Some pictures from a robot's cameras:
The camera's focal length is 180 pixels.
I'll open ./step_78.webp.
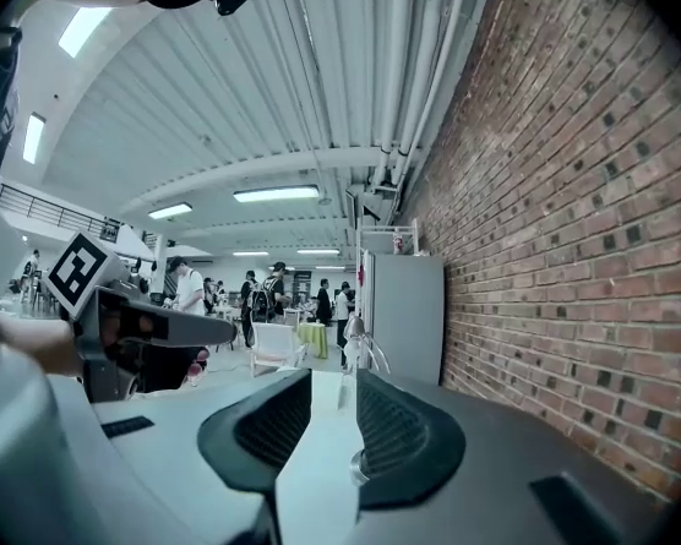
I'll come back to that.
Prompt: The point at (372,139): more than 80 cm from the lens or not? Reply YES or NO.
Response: YES

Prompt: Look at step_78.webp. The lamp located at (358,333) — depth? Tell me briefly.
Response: 48.5 cm, roughly.

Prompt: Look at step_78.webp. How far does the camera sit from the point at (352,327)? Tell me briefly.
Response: The depth is 49.6 cm.

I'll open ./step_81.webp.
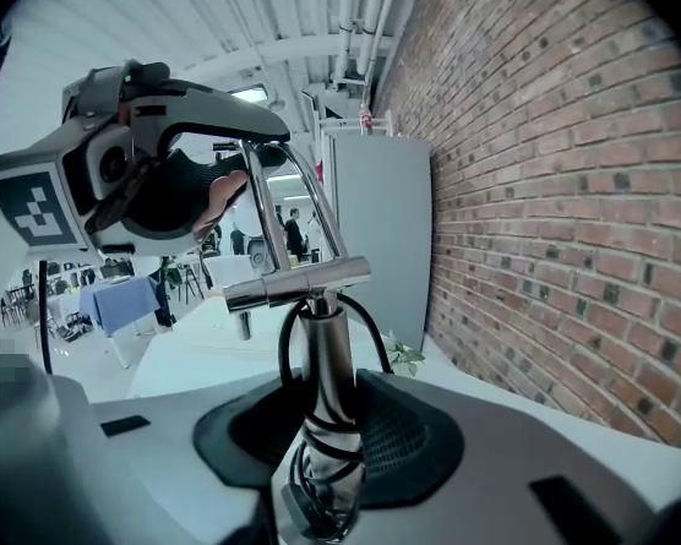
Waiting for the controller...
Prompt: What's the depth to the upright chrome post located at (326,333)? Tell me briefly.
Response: 8.7 cm, roughly.

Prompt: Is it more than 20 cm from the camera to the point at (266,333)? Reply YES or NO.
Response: YES

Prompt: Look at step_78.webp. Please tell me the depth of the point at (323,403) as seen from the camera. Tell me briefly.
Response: 63.6 cm from the camera.

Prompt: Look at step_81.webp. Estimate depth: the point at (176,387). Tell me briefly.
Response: Around 26.0 cm.

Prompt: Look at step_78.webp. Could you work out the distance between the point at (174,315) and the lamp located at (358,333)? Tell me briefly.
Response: Approximately 43.2 cm.

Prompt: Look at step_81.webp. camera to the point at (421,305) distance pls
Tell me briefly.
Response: Estimated at 102.3 cm.

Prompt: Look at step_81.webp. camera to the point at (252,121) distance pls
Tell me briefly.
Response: It's about 9.8 cm away.

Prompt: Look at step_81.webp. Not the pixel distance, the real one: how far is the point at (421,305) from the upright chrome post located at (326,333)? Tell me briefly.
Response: It's about 106.5 cm.

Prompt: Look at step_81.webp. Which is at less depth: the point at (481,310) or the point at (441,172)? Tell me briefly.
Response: The point at (481,310), it seems.

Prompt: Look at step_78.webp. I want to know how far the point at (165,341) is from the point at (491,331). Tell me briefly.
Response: Approximately 113.1 cm.

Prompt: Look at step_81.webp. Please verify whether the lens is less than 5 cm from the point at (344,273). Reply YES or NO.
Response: NO

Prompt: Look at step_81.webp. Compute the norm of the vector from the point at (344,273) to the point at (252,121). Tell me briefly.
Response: Around 11.9 cm, point to point.

